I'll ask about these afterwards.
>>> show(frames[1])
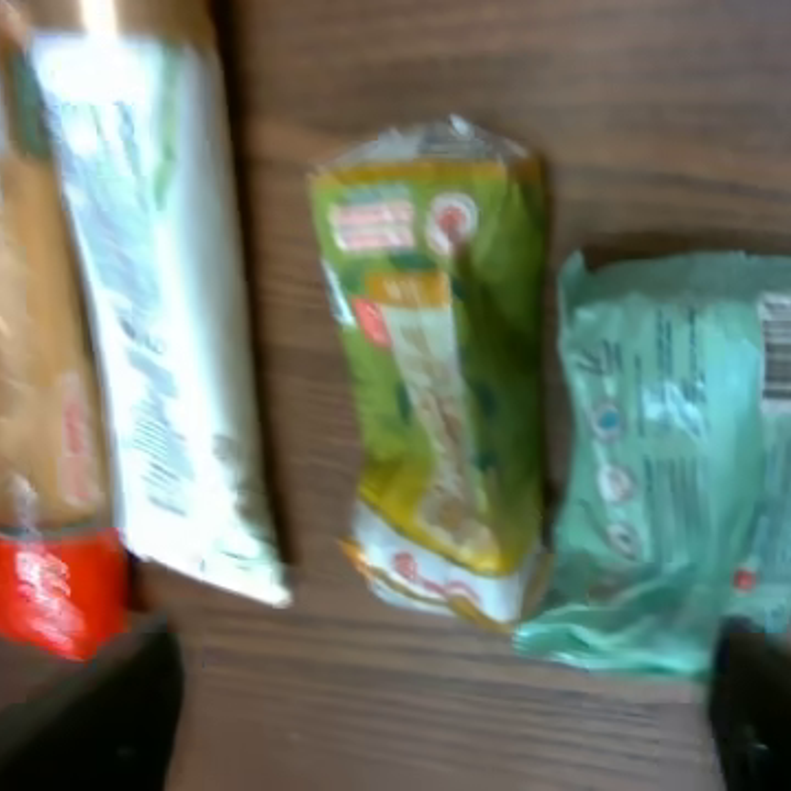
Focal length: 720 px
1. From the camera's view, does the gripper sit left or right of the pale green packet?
left
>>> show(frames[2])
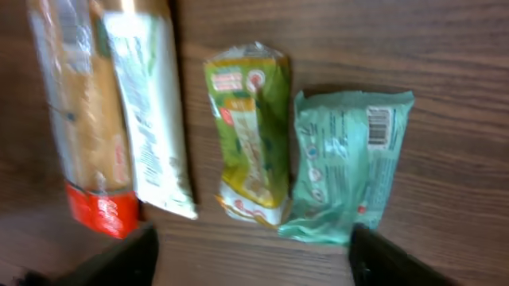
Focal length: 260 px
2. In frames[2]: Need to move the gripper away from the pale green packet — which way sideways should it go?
left
